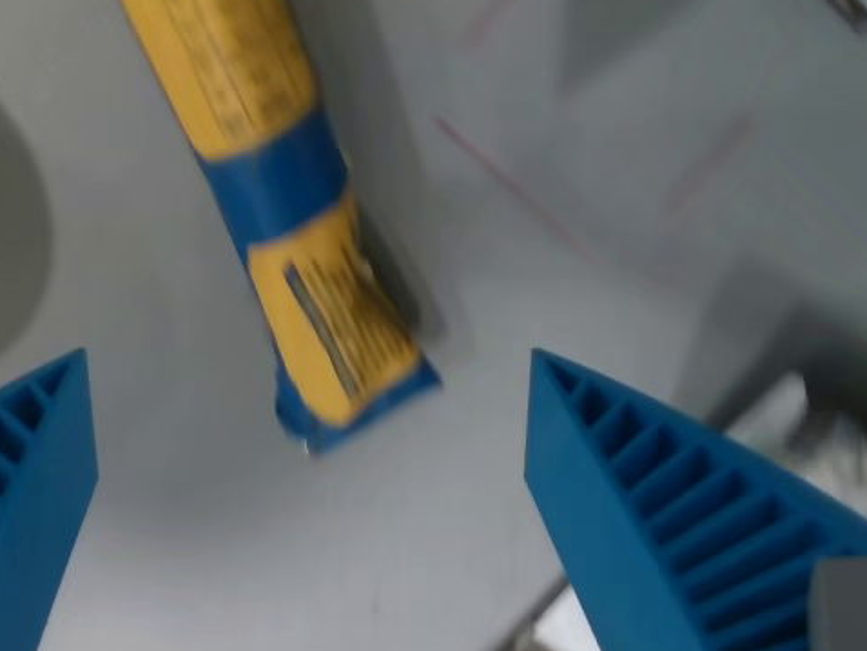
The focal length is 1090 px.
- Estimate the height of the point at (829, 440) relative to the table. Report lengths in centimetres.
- It's 2.8 centimetres up.
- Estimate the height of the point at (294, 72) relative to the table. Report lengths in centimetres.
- It's 2.7 centimetres up.
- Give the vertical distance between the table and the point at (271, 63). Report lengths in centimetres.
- Its height is 3.1 centimetres.
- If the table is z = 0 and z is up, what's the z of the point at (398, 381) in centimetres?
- Its height is 2.3 centimetres.
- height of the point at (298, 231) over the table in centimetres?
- Its height is 3.2 centimetres.
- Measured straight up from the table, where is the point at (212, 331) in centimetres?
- It's 0.0 centimetres up.
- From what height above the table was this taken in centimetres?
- The camera is at 26.8 centimetres.
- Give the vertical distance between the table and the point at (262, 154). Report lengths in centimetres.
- Its height is 3.2 centimetres.
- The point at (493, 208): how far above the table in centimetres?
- Its height is 0.0 centimetres.
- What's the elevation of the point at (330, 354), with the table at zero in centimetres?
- It's 3.1 centimetres up.
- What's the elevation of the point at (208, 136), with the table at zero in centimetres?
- It's 3.0 centimetres up.
